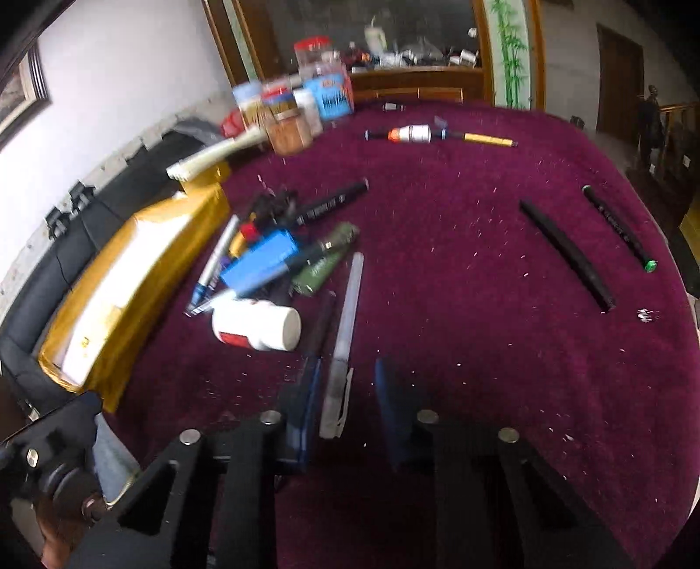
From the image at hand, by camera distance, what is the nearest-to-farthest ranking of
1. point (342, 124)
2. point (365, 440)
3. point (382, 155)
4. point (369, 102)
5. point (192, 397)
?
1. point (365, 440)
2. point (192, 397)
3. point (382, 155)
4. point (342, 124)
5. point (369, 102)

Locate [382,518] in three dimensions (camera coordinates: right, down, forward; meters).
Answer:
(0.017, 0.112, 0.099)

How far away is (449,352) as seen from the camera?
15.3cm

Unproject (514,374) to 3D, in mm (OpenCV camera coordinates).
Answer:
(98, 47, 132)

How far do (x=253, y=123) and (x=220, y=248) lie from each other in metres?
0.37

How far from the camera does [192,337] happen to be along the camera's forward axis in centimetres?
20.1

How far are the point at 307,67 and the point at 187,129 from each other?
1.07 metres

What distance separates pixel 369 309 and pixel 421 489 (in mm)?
122

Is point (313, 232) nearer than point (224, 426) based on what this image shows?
No

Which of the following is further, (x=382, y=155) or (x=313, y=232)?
(x=382, y=155)

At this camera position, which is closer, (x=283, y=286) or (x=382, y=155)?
(x=283, y=286)

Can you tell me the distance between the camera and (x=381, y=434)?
13.0 cm

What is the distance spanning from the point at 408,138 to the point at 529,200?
24.0 cm

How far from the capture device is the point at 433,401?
0.14 m

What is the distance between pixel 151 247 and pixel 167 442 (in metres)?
0.32

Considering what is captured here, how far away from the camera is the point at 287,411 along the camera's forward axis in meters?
0.08

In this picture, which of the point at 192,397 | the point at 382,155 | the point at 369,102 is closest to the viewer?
the point at 192,397

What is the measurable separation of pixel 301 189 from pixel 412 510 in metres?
0.35

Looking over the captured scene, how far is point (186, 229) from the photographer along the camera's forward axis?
25.8 centimetres

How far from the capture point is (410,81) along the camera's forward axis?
0.90m

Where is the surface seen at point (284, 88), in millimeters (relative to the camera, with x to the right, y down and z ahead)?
(-116, -371, 369)

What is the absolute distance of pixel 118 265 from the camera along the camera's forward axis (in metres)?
0.33

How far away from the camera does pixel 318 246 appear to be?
211 millimetres
